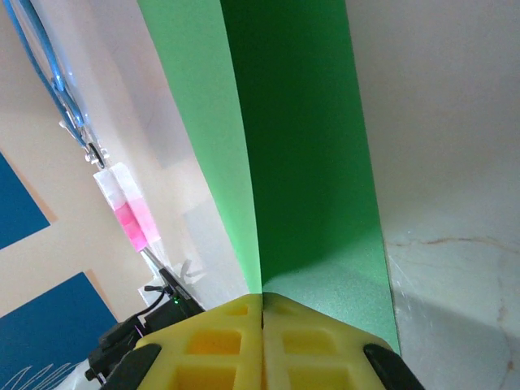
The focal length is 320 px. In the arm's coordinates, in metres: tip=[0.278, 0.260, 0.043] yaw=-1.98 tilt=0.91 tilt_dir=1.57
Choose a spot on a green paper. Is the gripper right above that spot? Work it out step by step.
Green paper: at (291, 72)
Going straight down, the gripper lands at: (303, 276)
Offset right in the picture: about -0.022 m
Offset up in the picture: about 0.056 m
Picture right, in the arm's axes = (cos(yaw), sin(yaw)) = (cos(-1.98), sin(-1.98)) = (-0.398, -0.917)
Picture up, in the arm's axes = (-sin(yaw), cos(yaw)) = (0.917, -0.398)
Move = offset right * picture right + offset up * picture up = -0.022 * (-0.398, -0.917) + 0.056 * (0.917, -0.398) = (0.060, -0.002) m
Target = tip + move = (0.278, 0.260) + (0.060, -0.002) = (0.338, 0.258) m
Length of the move = sqrt(0.060^2 + (-0.002)^2) = 0.060 m
Lined up (within 0.02 m)? 0.060 >= 0.02, so no
